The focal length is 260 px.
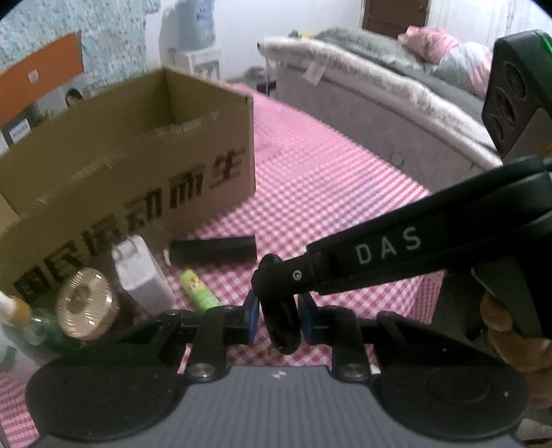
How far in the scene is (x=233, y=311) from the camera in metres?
0.101

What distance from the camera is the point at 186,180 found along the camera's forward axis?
0.191 metres

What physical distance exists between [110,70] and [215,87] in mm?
1651

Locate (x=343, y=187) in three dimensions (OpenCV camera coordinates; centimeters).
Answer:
(7.4, -5.2, 28.1)

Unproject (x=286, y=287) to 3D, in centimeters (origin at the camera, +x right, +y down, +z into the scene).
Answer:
(0.3, 2.2, 10.4)

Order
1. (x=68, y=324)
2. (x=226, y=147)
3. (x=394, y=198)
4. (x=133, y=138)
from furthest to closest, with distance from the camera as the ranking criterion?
(x=133, y=138)
(x=394, y=198)
(x=226, y=147)
(x=68, y=324)

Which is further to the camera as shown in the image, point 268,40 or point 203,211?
point 268,40

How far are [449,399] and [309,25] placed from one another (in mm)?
2627

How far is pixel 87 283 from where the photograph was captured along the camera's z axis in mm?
149

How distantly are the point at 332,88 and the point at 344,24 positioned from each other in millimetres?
2356

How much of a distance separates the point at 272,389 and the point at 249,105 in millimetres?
191

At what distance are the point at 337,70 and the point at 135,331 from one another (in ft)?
2.129

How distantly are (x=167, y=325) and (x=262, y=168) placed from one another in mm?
242

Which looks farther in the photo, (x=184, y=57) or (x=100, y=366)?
(x=184, y=57)

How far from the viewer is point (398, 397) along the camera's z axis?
1.81 inches

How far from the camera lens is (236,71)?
5.681ft

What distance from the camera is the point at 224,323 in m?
0.090

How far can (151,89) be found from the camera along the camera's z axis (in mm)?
285

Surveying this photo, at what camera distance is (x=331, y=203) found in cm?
26.5

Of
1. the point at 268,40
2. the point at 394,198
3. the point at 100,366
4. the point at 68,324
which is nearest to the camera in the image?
the point at 100,366

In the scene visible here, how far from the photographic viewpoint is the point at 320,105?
0.646 metres

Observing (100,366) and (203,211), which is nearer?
(100,366)

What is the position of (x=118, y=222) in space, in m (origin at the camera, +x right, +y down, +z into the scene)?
(-0.121, -0.009, 0.167)
